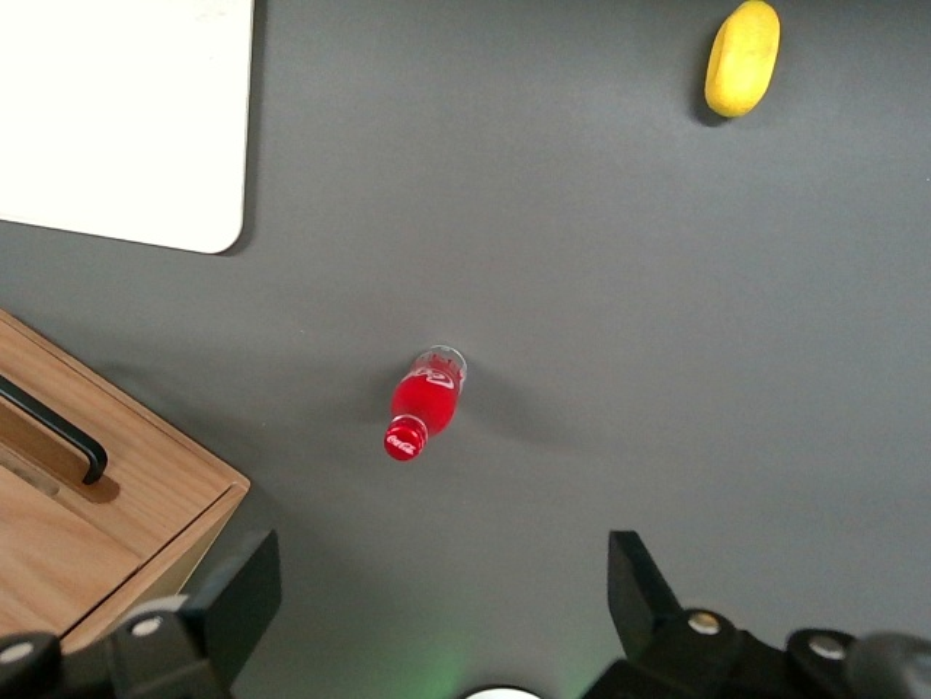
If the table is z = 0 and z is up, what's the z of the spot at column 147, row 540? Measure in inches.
It's 6.2 in up.

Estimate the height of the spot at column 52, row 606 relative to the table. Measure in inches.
Its height is 9.7 in.

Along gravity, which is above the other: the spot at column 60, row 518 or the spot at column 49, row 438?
It's the spot at column 60, row 518.

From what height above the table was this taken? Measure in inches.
The camera is at 21.6 in.

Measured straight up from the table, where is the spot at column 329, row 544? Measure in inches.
Its height is 0.0 in.

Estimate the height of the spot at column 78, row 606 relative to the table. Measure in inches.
It's 9.4 in up.

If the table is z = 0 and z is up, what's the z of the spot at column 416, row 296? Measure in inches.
It's 0.0 in up.

